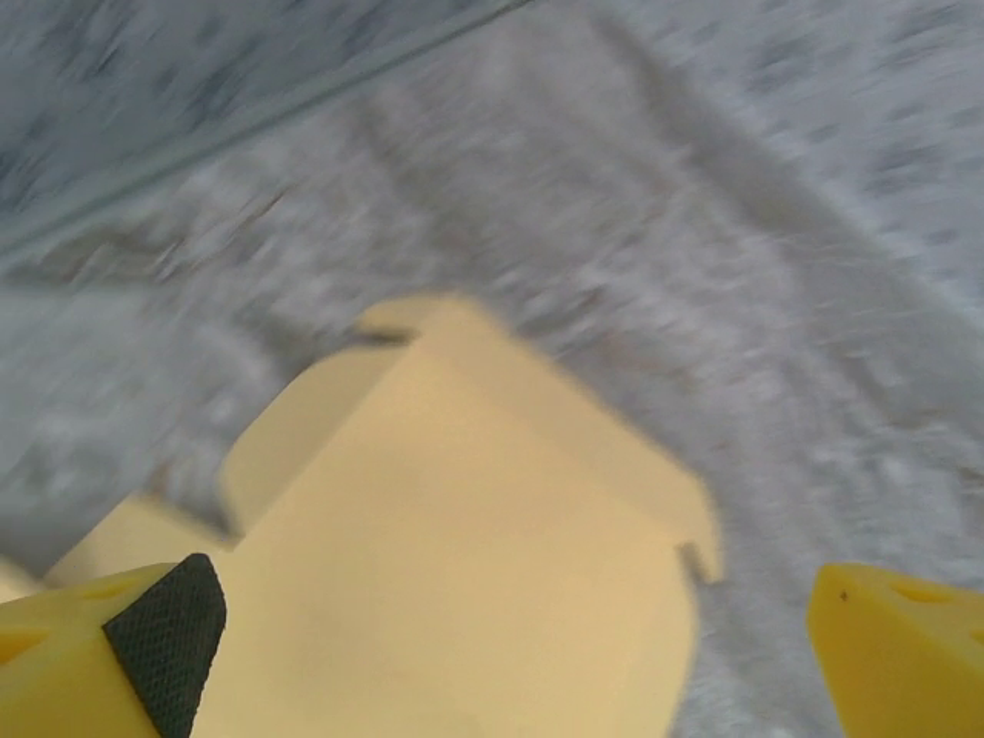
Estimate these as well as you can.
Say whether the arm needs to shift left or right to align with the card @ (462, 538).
To bring the tool in line with the card @ (462, 538), nudge it left.
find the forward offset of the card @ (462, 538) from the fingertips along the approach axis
Projected onto the approach axis, the distance from the fingertips to the card @ (462, 538) comes to 4.8 in.
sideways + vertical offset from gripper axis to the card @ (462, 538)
To center the card @ (462, 538) on the tool axis, the gripper moves 0.7 in to the left and 3.8 in down.
